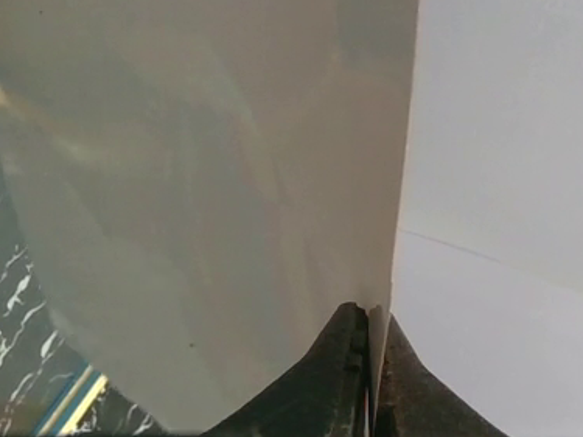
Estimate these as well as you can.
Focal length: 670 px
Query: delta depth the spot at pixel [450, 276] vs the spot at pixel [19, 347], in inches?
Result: 16.0
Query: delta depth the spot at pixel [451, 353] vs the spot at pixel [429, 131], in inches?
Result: 6.2
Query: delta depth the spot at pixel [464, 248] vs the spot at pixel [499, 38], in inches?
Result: 15.6
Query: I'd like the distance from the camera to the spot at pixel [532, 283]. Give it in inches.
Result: 37.2
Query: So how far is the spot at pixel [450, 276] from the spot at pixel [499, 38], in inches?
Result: 18.2
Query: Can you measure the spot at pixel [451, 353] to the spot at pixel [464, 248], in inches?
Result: 6.4
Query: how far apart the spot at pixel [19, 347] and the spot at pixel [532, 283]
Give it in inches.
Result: 26.9
